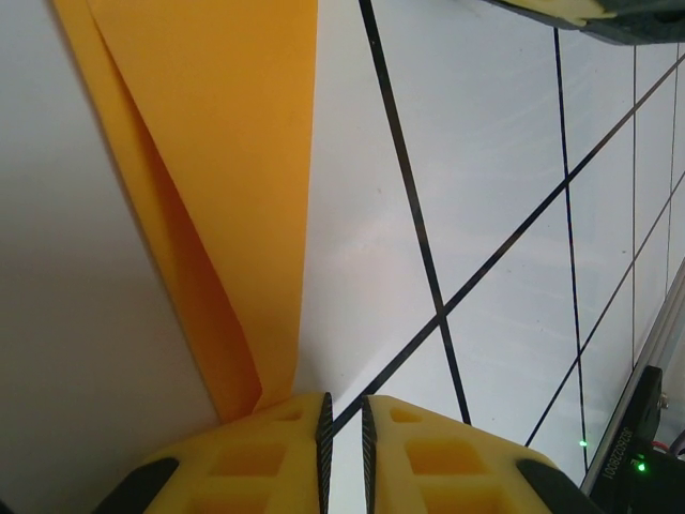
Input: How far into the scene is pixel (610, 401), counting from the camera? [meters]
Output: 0.289m
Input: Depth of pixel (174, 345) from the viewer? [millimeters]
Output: 73mm
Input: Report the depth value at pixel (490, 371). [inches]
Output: 6.2in
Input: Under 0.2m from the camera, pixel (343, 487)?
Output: yes
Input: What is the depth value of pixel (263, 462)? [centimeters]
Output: 7.1cm
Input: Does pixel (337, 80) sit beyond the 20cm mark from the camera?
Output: no
